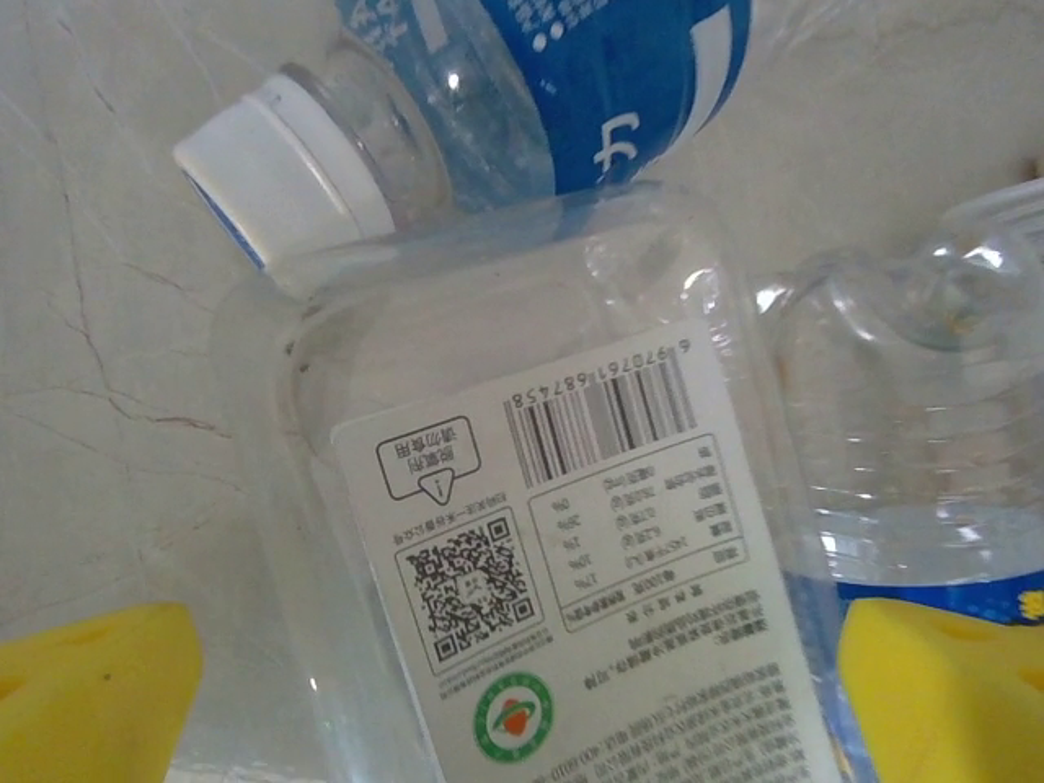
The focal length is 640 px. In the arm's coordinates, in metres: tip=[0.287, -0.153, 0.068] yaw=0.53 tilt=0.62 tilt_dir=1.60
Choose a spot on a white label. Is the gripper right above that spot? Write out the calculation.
White label: pixel (555, 539)
Going straight down, the gripper lands at: (518, 636)
Offset right in the image ≈ 0.005 m
Offset up in the image ≈ 0.014 m
Image right, in the arm's axes = (cos(yaw), sin(yaw)) = (cos(0.53), sin(0.53)) = (0.863, 0.506)
Image up, in the arm's axes = (-sin(yaw), cos(yaw)) = (-0.506, 0.863)
Move = offset right × image right + offset up × image up = 0.005 × (0.863, 0.506) + 0.014 × (-0.506, 0.863) = (-0.003, 0.015) m
New position = tip + move = (0.287, -0.153) + (-0.003, 0.015) = (0.284, -0.138) m
Distance to move = √((-0.003)² + 0.015²) = 0.015 m
Lined up (within 0.02 m)? 0.015 < 0.02, so yes
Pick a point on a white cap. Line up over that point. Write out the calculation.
White cap: pixel (291, 176)
Going straight down, the gripper lands at: (518, 636)
Offset right in the image ≈ -0.033 m
Offset up in the image ≈ 0.066 m
Image right, in the arm's axes = (cos(yaw), sin(yaw)) = (cos(0.53), sin(0.53)) = (0.863, 0.506)
Image up, in the arm's axes = (-sin(yaw), cos(yaw)) = (-0.506, 0.863)
Move = offset right × image right + offset up × image up = -0.033 × (0.863, 0.506) + 0.066 × (-0.506, 0.863) = (-0.062, 0.040) m
New position = tip + move = (0.287, -0.153) + (-0.062, 0.040) = (0.225, -0.113) m
Distance to move = √((-0.062)² + 0.040²) = 0.074 m
Lined up before the move (within 0.02 m)? 0.074 ≥ 0.02, so no
